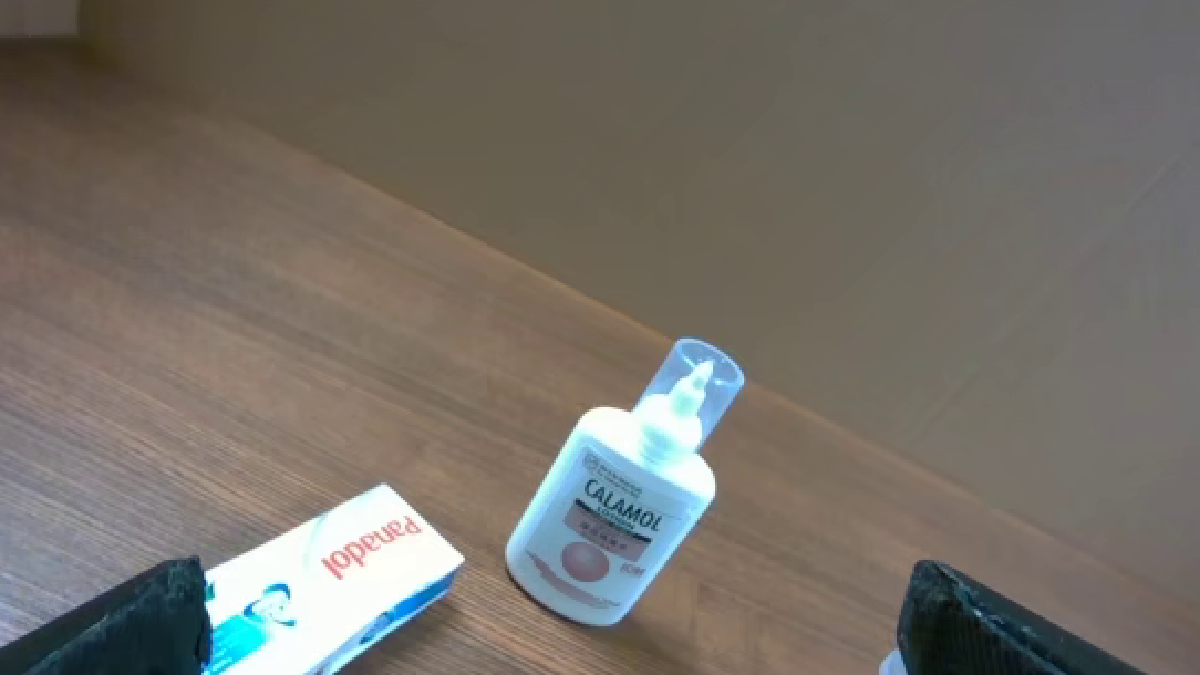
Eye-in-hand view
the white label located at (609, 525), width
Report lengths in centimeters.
5.0 centimetres.
